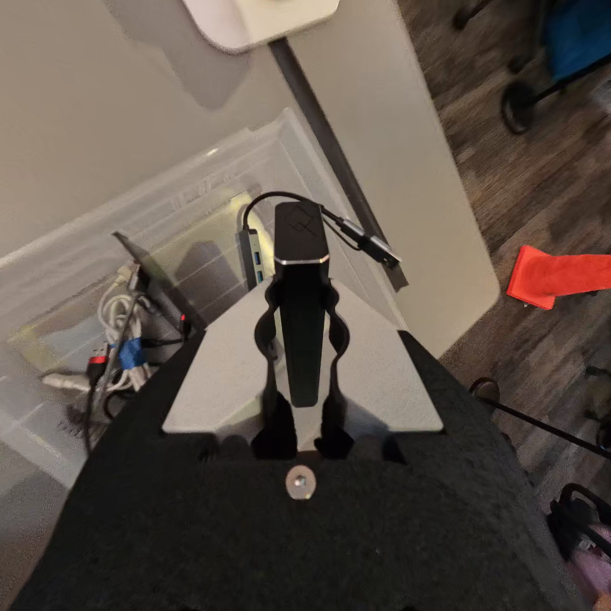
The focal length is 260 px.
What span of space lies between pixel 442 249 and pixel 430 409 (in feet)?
1.203

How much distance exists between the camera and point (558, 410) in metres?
1.775

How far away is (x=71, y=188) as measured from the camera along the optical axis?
0.218m

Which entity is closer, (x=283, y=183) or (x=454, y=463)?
(x=454, y=463)

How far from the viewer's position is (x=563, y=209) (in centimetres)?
154.4

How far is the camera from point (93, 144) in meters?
0.220

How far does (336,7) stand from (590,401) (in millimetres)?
2856

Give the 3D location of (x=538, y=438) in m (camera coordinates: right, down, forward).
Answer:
(1.573, 0.893, 1.727)

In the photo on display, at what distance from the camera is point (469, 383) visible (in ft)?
4.663

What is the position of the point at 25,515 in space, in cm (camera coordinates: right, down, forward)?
(-25.1, 18.8, 23.0)

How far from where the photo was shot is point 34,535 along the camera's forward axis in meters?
0.234

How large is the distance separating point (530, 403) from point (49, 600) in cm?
226.4

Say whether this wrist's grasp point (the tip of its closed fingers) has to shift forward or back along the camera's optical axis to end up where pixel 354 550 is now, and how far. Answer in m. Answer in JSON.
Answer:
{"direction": "back", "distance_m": 0.111}

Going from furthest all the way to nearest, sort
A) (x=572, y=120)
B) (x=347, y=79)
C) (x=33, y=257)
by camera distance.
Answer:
(x=572, y=120), (x=347, y=79), (x=33, y=257)

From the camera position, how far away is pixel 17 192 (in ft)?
0.675

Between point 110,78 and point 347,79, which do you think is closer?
point 110,78

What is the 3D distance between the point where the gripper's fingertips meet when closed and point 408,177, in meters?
0.280

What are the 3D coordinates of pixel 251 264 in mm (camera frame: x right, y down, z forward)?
(-53, -40, 255)

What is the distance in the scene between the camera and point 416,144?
33.9 centimetres

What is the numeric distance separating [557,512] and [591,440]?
1346 mm

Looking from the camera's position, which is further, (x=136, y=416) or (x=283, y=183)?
(x=283, y=183)

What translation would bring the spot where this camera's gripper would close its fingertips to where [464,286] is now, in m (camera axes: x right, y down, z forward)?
(0.248, -0.014, 0.246)

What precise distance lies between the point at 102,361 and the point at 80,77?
0.781 feet

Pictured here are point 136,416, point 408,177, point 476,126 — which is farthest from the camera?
point 476,126

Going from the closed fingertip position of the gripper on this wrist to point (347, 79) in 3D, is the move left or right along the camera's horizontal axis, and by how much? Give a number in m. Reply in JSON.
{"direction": "right", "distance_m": 0.049}

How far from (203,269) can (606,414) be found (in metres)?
3.127

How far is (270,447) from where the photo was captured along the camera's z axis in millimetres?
260
